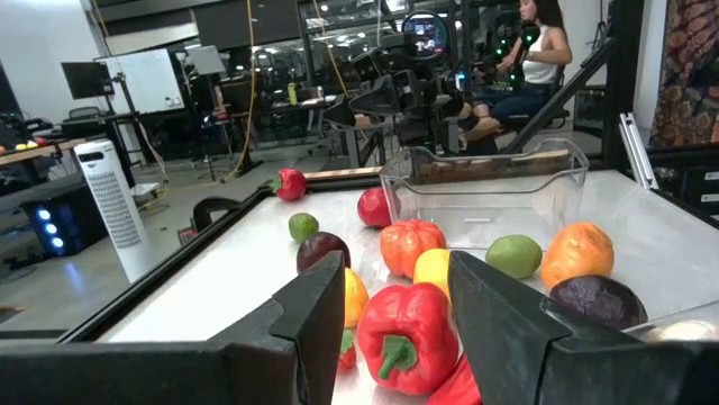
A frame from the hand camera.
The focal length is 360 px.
Sideways distance, fingertips to the pepper @ column 402, row 331? 1.9 centimetres to the right
camera to the pepper @ column 402, row 331 distance pls 26.8 centimetres
Which way, up or down in the wrist camera picture, should the jaws move so they point straight at the pepper @ column 402, row 331? down
